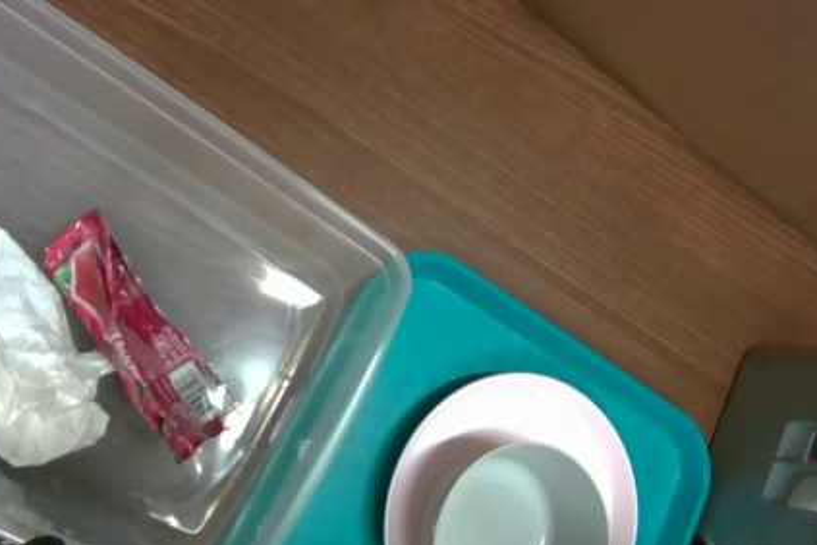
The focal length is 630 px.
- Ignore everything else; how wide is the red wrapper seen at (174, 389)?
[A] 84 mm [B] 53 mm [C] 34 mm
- C
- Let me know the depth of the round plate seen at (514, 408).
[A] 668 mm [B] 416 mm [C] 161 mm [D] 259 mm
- B
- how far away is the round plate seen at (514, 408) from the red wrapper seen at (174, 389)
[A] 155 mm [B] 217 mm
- B
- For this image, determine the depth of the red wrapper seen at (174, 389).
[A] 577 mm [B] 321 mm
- B
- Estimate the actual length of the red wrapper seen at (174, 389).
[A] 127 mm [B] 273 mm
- A
